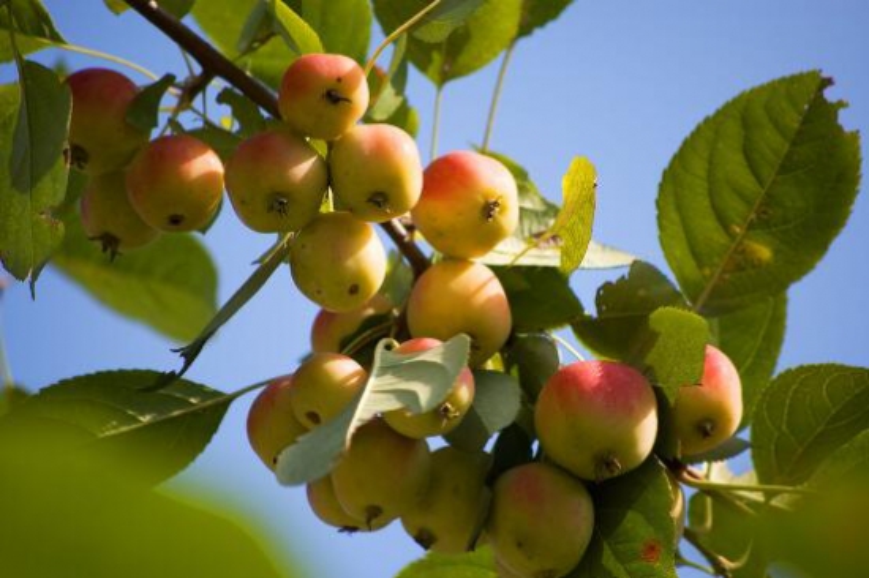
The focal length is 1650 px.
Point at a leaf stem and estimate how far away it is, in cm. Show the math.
Position in the image: (746, 487)
Edges: (681, 480), (816, 493)
Size in pixels = sqrt((816 - 681)^2 + (493 - 480)^2) = 136 px
True size ≈ 3.7 cm
Distance = focal length * true size / size in pixels = 1650 * 3.7 / 136 = 44.9 cm
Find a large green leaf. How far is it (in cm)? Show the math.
Position in the image: (759, 195)
Edges: (689, 299), (831, 81)
Size in pixels = sqrt((831 - 689)^2 + (299 - 81)^2) = 260 px
True size ≈ 7.6 cm
Distance = focal length * true size / size in pixels = 1650 * 7.6 / 260 = 48.2 cm
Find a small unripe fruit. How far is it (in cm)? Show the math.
Position in the image: (596, 419)
Edges: (534, 414), (656, 424)
Size in pixels = sqrt((656 - 534)^2 + (424 - 414)^2) = 122 px
True size ≈ 3.1 cm
Distance = focal length * true size / size in pixels = 1650 * 3.1 / 122 = 41.9 cm
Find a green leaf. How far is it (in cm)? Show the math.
Position in the image: (375, 400)
Edges: (278, 476), (468, 338)
Size in pixels = sqrt((468 - 278)^2 + (476 - 338)^2) = 235 px
True size ≈ 5.2 cm
Distance = focal length * true size / size in pixels = 1650 * 5.2 / 235 = 36.5 cm
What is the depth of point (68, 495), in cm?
21.8
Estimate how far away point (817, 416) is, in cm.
47.3
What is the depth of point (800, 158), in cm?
47.7
